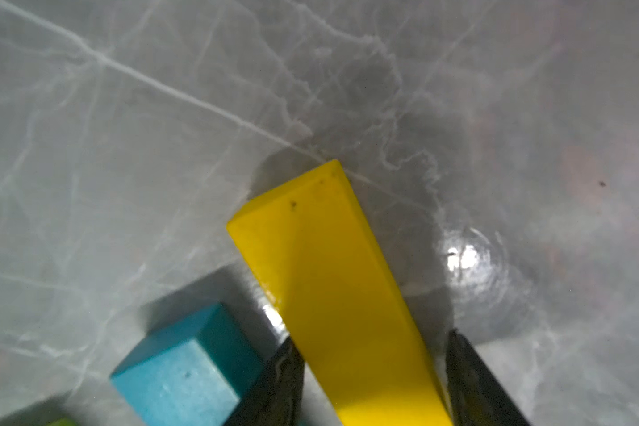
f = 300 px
Relative to the gripper's current aim, how far over and up or down is the yellow bar at (333, 286)? Reply in plain English.
Shift 0.3 inches to the left and 1.3 inches up.
